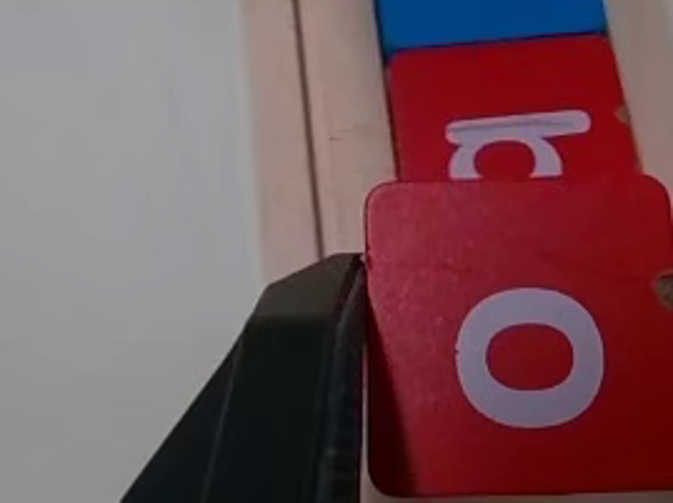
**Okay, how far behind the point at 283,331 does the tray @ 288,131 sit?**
0.05 m

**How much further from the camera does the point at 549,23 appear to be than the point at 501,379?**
0.03 m

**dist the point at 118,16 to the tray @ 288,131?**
0.03 m

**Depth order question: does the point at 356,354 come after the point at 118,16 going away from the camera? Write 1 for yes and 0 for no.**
0

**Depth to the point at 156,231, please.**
0.13 m

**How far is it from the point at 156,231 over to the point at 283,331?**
0.06 m

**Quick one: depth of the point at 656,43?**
0.14 m

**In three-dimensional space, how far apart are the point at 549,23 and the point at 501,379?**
0.05 m

